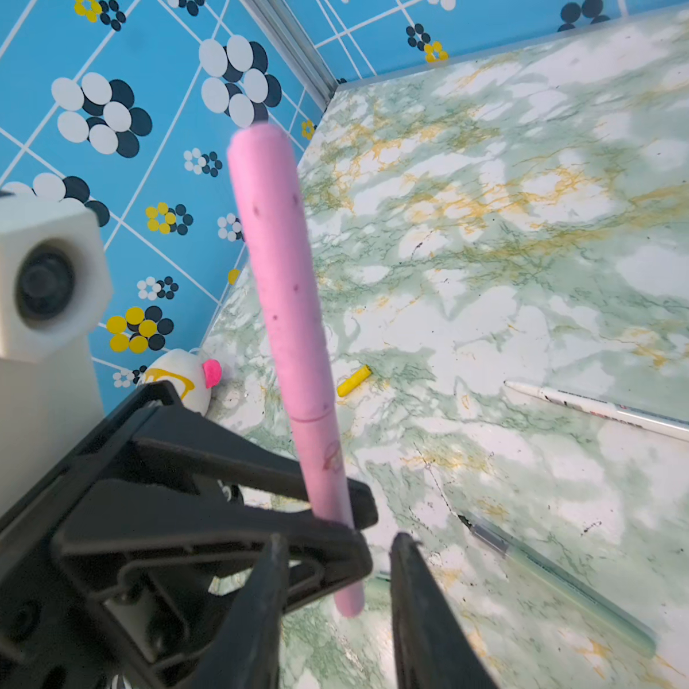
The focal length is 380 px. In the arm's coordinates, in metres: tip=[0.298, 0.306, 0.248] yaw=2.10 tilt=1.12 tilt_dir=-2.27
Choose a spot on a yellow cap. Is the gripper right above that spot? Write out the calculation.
Yellow cap: at (353, 380)
Where the gripper would land: (348, 558)
Offset right in the picture ≈ -0.124 m
Offset up in the picture ≈ 0.166 m
Picture right, in the arm's axes = (cos(yaw), sin(yaw)) = (cos(2.10), sin(2.10)) = (-0.505, 0.863)
Picture up, in the arm's axes = (-sin(yaw), cos(yaw)) = (-0.863, -0.505)
Move = offset right × picture right + offset up × picture up = -0.124 × (-0.505, 0.863) + 0.166 × (-0.863, -0.505) = (-0.081, -0.191) m
New position = tip + move = (0.298, 0.306) + (-0.081, -0.191) = (0.217, 0.115) m
Length of the move = √((-0.081)² + (-0.191)²) = 0.207 m
Lined up (within 0.02 m)? 0.207 ≥ 0.02, so no
